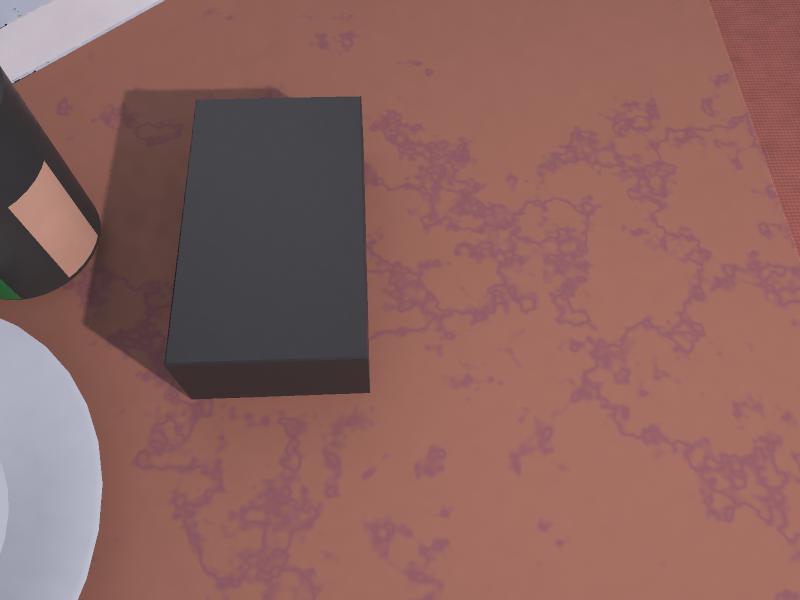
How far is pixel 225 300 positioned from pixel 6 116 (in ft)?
0.35

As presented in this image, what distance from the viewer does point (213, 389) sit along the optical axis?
0.30 meters

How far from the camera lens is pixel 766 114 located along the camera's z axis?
1.44m

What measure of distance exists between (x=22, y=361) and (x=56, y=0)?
0.21 metres

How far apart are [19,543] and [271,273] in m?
0.15

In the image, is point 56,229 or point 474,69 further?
point 474,69

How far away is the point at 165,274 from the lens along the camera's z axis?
339mm

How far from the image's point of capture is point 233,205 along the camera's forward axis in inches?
12.01

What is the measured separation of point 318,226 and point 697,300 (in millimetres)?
193

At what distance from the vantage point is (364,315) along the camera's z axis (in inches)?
11.09

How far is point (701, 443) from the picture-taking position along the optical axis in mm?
305

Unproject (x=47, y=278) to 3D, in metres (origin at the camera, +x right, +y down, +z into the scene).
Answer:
(-0.167, -0.010, 0.318)

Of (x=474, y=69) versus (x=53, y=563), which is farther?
(x=474, y=69)

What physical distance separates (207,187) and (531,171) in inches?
6.86

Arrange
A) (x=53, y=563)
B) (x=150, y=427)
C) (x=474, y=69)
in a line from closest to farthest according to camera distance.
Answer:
(x=53, y=563)
(x=150, y=427)
(x=474, y=69)

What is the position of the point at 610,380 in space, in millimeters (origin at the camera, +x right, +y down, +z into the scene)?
(100, 38, 318)

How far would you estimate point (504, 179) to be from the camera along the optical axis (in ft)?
1.21

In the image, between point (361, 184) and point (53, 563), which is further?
point (361, 184)

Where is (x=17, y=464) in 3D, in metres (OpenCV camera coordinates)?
(-0.164, 0.071, 0.289)

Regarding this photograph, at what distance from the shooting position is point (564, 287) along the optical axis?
13.39 inches

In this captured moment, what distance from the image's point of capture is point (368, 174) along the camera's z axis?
36.9 centimetres

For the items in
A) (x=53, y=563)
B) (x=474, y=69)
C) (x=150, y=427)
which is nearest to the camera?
(x=53, y=563)

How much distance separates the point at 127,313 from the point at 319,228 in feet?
0.36
